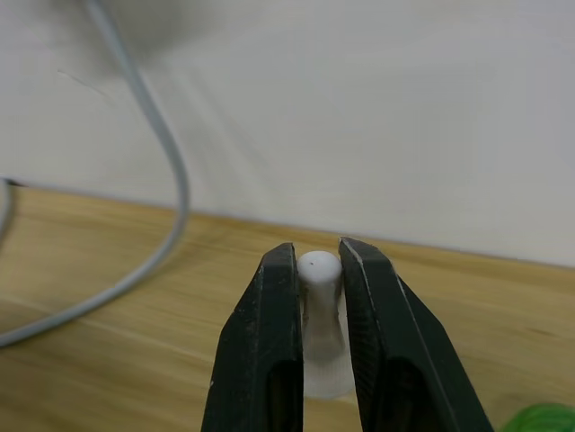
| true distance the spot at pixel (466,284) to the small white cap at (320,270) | 17.5 cm |
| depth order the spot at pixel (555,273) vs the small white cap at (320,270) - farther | the spot at pixel (555,273) |
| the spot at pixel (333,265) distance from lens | 9.1 cm |
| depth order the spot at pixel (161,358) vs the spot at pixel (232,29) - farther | the spot at pixel (161,358) |
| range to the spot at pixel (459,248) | 24.1 cm |
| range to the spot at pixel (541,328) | 20.1 cm |
